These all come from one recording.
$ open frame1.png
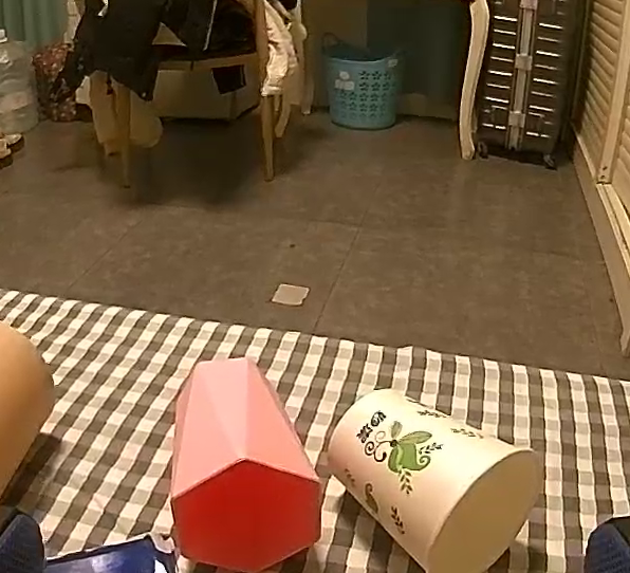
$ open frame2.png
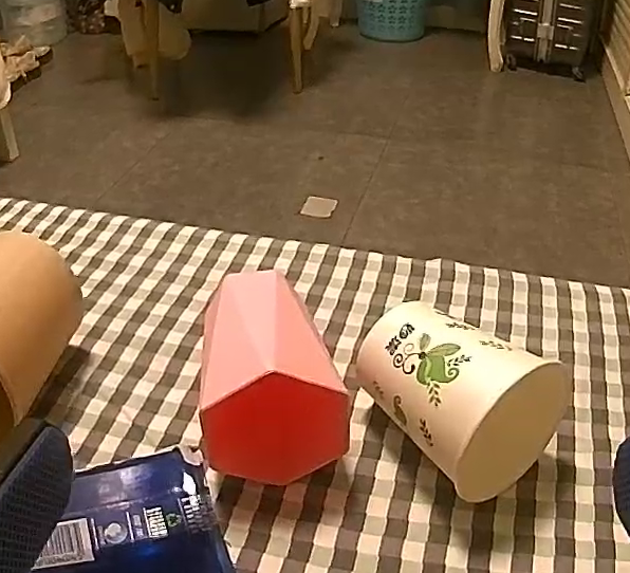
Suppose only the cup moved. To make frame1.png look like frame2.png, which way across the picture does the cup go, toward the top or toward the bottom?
toward the top
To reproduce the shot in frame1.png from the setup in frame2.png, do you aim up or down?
up
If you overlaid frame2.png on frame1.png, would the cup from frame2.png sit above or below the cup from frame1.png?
above
